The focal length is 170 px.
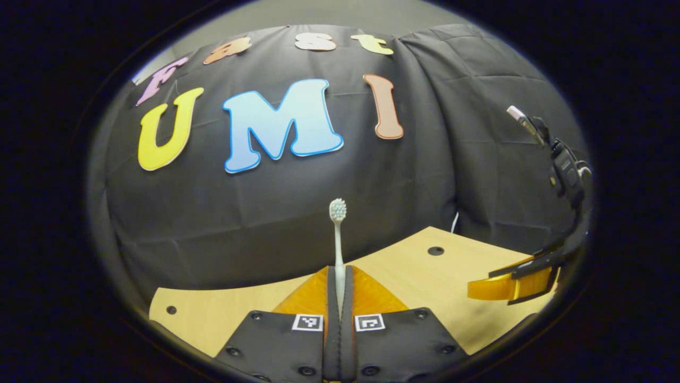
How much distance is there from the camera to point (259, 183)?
47.1 cm

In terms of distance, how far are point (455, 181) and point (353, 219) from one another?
61.5cm

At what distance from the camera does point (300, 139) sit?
19.62 inches

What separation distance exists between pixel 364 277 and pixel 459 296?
0.360 meters

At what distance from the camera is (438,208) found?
2.624 ft

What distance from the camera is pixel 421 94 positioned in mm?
656

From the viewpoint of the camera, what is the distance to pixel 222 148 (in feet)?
1.334

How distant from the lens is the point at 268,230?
50.1 cm

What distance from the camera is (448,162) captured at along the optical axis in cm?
77.6

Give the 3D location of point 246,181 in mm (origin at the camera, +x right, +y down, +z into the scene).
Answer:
(-285, -54, 454)

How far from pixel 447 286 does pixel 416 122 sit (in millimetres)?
748

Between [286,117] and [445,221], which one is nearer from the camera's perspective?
[286,117]

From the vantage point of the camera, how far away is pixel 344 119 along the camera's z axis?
53.9cm

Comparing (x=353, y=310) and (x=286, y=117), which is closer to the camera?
(x=353, y=310)

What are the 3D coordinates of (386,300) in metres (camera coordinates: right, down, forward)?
(0.027, 0.070, 0.082)

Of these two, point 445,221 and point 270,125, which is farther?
point 445,221

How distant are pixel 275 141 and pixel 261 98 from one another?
0.617ft
